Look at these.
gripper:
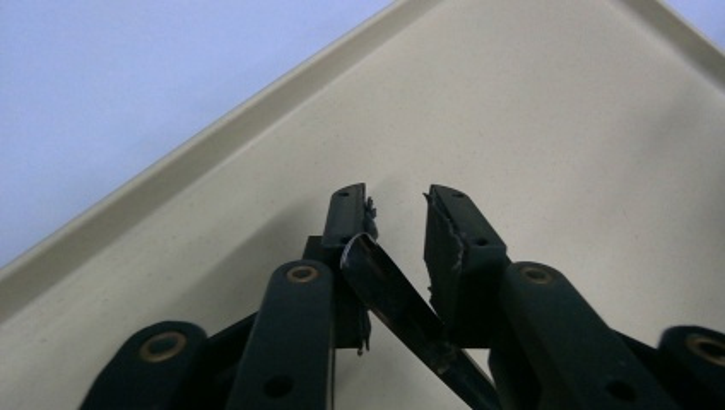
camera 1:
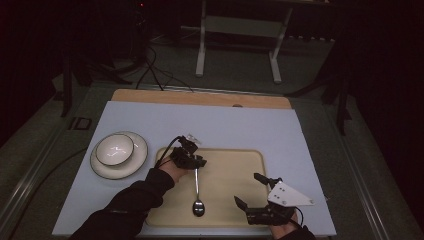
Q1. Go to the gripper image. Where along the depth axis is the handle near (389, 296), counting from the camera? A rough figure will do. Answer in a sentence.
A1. It's about 3 inches away.

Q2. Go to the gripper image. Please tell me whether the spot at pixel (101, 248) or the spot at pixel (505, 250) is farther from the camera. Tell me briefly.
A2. the spot at pixel (101, 248)

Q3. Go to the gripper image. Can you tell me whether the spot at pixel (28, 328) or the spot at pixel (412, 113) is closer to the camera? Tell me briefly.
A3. Should be the spot at pixel (28, 328).

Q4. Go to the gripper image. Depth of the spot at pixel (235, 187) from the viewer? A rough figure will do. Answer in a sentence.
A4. I'd estimate 5 inches.

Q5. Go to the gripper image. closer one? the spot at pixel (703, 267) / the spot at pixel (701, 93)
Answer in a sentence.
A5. That would be the spot at pixel (703, 267).

